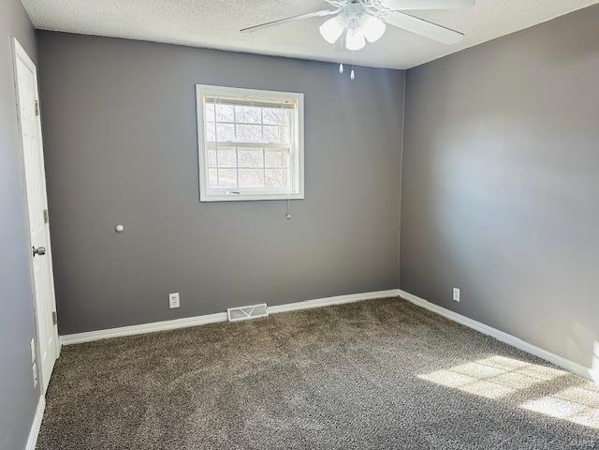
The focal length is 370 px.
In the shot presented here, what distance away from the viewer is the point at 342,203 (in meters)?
3.90

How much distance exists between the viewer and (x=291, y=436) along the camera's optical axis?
1940 mm

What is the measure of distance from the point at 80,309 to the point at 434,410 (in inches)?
109

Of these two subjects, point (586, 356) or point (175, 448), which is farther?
point (586, 356)

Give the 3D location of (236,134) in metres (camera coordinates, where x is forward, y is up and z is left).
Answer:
(3.46, 0.84, 0.59)

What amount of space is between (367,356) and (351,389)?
482mm

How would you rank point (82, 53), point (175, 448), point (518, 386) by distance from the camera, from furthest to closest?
point (82, 53) > point (518, 386) > point (175, 448)

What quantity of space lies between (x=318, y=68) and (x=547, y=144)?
6.81 ft

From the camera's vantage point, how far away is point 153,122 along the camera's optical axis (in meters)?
3.12

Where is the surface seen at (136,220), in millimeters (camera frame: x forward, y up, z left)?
(3154, 36, 1381)

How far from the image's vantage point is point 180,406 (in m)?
2.20

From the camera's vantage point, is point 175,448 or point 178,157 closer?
point 175,448

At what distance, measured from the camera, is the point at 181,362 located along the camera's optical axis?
2.73 meters

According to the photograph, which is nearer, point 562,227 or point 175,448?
point 175,448

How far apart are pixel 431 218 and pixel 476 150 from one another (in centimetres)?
81

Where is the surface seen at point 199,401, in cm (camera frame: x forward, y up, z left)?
(225, -106, 60)

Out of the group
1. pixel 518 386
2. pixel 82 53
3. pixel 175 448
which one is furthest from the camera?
pixel 82 53

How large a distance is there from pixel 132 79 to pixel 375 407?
9.87ft

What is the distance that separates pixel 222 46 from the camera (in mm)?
3152

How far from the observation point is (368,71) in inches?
150

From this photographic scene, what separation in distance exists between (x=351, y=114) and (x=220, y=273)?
205 cm

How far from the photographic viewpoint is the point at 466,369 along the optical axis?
261 cm

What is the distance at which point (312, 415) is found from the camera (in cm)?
211
